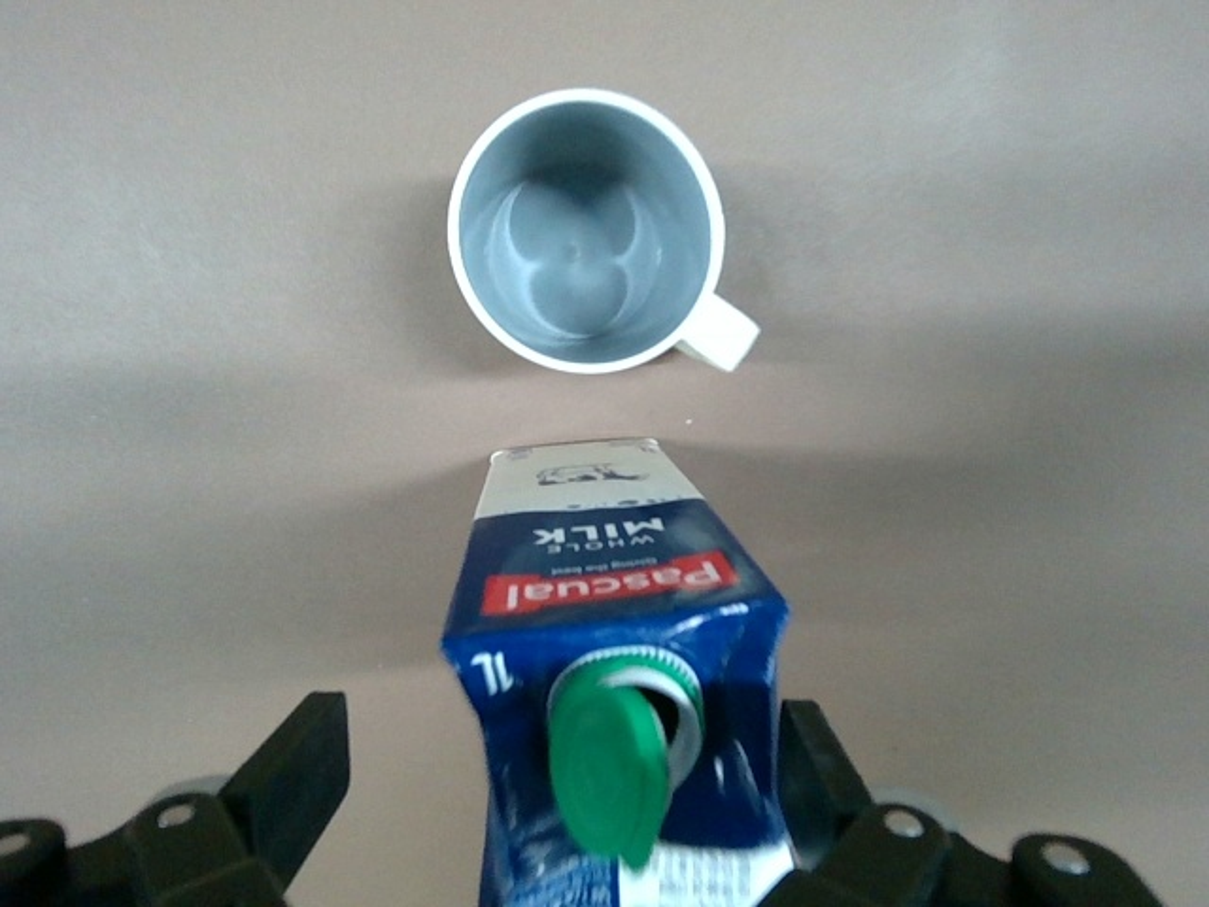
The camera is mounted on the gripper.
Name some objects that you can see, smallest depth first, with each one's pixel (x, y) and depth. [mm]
1. blue milk carton: [613, 645], 142 mm
2. white mug: [586, 233], 307 mm

